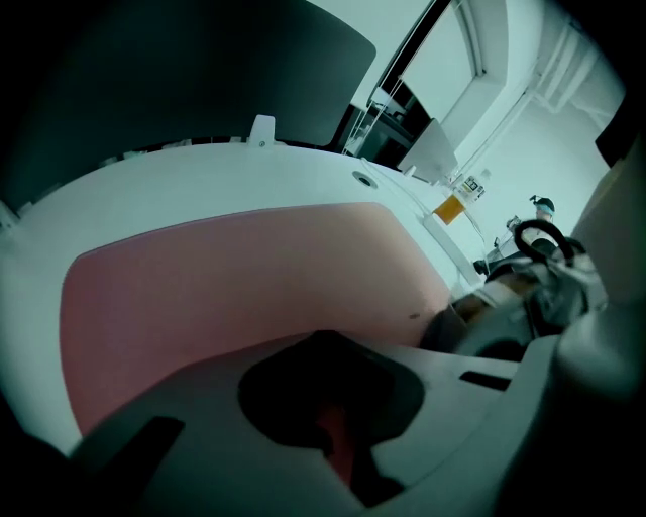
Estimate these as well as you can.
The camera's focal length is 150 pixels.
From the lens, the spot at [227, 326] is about 8.4 centimeters away.
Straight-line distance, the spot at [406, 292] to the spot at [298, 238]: 13.7 centimeters.
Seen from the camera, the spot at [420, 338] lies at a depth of 14.1 centimeters.
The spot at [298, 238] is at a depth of 14.5 centimeters.
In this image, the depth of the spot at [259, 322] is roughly 9.3 centimeters.
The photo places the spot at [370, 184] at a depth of 31.3 centimeters.
